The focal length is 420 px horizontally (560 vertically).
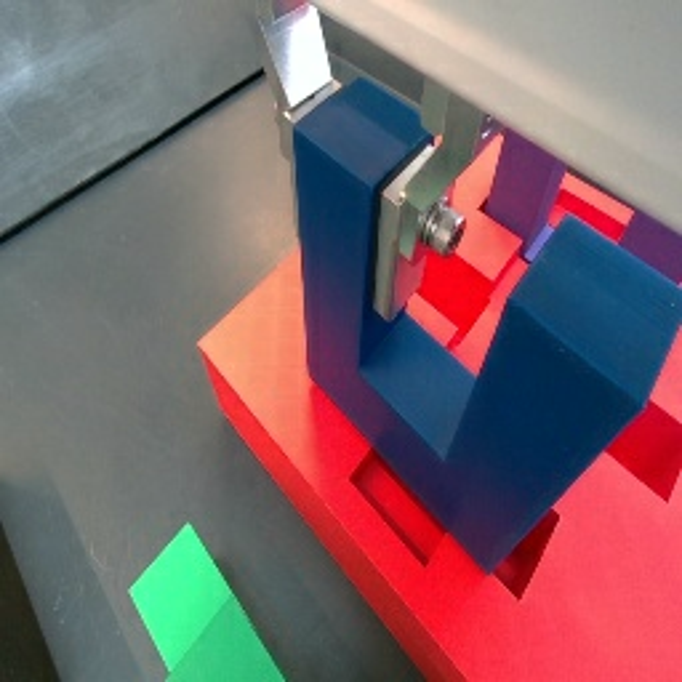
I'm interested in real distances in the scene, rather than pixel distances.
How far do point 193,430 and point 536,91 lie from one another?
23.2cm

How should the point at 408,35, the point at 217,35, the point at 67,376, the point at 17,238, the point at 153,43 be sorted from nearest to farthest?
the point at 408,35 → the point at 67,376 → the point at 17,238 → the point at 153,43 → the point at 217,35

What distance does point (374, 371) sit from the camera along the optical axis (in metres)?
0.167

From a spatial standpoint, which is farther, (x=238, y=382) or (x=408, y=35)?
(x=238, y=382)

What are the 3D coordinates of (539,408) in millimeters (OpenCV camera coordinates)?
(52, 13, 104)

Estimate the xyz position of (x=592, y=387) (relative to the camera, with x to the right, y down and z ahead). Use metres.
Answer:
(0.056, 0.008, 0.089)

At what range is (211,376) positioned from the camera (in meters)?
0.229

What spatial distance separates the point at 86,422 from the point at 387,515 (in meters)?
0.193

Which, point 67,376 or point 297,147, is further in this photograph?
point 67,376

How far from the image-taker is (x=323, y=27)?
0.468 meters

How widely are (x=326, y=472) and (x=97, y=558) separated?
0.135 metres

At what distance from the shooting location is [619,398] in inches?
3.38

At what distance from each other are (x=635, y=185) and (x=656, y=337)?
0.042m

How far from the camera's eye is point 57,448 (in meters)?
0.248

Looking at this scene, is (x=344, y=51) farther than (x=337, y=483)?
Yes

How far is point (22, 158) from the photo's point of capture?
33.5 centimetres

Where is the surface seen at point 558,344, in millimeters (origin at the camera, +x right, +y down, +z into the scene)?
(49, 1, 91)

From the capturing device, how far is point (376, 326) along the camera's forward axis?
6.31 inches

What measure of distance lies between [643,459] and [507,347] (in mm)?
165

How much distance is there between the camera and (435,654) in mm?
158

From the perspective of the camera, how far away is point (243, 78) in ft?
1.415

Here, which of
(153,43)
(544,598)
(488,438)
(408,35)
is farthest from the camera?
(153,43)

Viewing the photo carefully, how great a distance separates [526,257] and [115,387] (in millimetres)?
265
